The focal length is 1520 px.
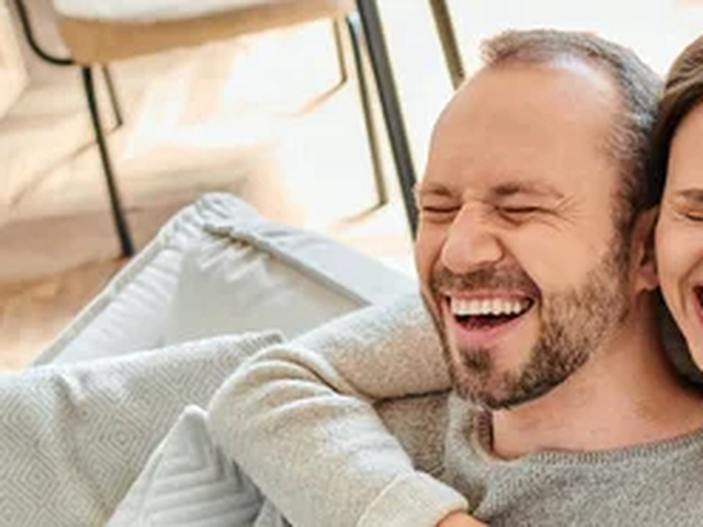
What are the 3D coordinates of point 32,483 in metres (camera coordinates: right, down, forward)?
(-0.25, 0.17, 1.22)

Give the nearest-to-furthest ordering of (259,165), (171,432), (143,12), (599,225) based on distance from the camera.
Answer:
(599,225), (171,432), (143,12), (259,165)

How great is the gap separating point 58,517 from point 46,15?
2423 mm

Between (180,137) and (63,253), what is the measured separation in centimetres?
42

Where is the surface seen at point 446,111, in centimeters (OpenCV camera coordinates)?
(6, -10, 101)

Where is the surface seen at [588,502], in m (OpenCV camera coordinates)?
(0.16, 0.16, 1.02)

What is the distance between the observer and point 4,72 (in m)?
2.56

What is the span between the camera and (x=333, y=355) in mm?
1173

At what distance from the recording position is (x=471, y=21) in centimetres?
311

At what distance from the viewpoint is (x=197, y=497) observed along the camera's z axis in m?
1.16

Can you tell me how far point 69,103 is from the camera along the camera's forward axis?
3.15 metres

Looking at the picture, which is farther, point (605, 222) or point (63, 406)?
point (63, 406)

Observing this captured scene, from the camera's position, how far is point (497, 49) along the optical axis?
3.37 feet

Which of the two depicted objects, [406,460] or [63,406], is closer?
[406,460]

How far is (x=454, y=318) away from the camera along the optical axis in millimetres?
1001

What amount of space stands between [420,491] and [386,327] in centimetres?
21

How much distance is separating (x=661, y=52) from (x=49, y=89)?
1270mm

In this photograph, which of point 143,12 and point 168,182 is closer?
point 143,12

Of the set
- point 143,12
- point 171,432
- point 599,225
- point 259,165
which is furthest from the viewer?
point 259,165

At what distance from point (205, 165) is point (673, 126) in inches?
75.4

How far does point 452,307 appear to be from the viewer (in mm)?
998

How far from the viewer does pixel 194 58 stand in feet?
10.6

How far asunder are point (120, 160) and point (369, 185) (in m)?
0.52
